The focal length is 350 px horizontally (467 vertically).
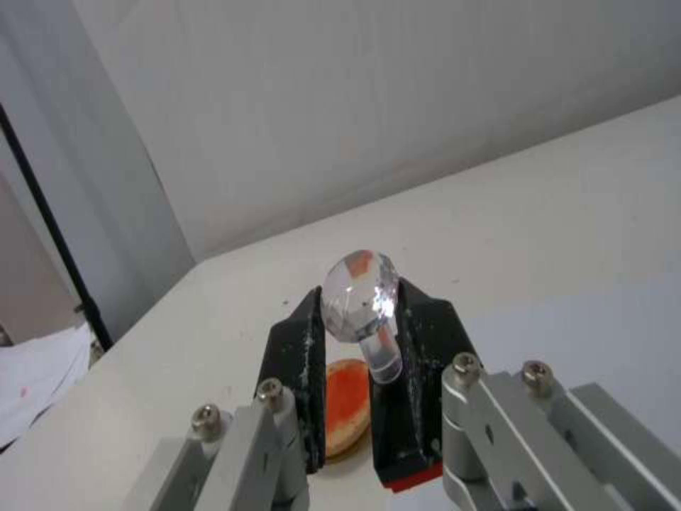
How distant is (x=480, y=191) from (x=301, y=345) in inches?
14.85

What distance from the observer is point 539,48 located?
42.3 cm

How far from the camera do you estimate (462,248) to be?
33.8 cm

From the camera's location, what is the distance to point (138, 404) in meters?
0.361

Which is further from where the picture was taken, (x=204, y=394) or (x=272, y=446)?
(x=204, y=394)

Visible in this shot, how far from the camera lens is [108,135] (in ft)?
2.294

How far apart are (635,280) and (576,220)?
0.083m

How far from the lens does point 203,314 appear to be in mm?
479

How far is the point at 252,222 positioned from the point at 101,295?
505 millimetres

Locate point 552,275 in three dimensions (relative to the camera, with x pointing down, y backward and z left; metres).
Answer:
(0.010, -0.263, -0.162)

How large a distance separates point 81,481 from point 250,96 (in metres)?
0.454

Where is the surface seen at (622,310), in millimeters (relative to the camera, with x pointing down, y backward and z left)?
(25, -213, -176)

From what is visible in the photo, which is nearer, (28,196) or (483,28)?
(483,28)

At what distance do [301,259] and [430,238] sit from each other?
0.637ft

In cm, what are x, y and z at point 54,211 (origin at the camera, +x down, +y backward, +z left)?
(-8.2, -80.3, 67.3)

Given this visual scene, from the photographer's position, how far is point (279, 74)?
54.7cm

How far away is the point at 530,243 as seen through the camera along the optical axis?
30.1 cm

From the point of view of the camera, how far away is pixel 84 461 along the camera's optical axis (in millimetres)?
315

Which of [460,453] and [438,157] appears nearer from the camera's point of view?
[460,453]

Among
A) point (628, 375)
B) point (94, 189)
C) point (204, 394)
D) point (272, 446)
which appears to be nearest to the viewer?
point (272, 446)

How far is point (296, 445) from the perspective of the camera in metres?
0.085

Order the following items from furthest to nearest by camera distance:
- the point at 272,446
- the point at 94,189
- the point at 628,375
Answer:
1. the point at 94,189
2. the point at 628,375
3. the point at 272,446

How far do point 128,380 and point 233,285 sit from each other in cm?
16.4
